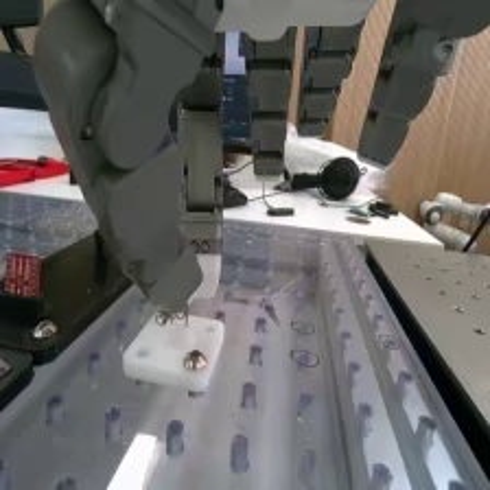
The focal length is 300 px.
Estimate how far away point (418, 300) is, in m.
0.22
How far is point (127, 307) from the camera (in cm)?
18.0
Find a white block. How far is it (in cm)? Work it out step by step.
Location: (158, 353)
Opposite edges: (133, 340), (216, 358)
Size in pixels = sqrt((216 - 133)^2 + (358 - 340)^2) = 85 px
Real size ≈ 4.0 cm
Depth = focal length * real size / size in pixels = 300 * 4.0 / 85 = 14.1 cm
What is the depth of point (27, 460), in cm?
9.6
